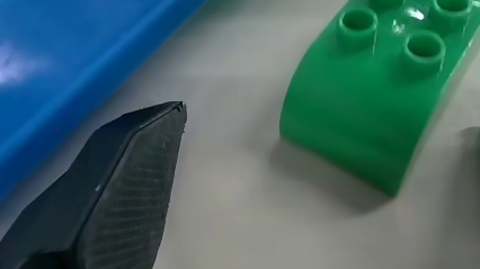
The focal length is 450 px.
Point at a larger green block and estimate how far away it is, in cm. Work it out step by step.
Location: (374, 79)
Edges: (323, 31), (444, 98)
Apparent size = sqrt((444 - 323)^2 + (98 - 31)^2) = 138 px
True size ≈ 3.1 cm
Distance = focal length * true size / apparent size = 450 * 3.1 / 138 = 10.1 cm
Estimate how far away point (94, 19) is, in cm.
8.1
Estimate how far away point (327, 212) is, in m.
0.09
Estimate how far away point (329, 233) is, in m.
0.09
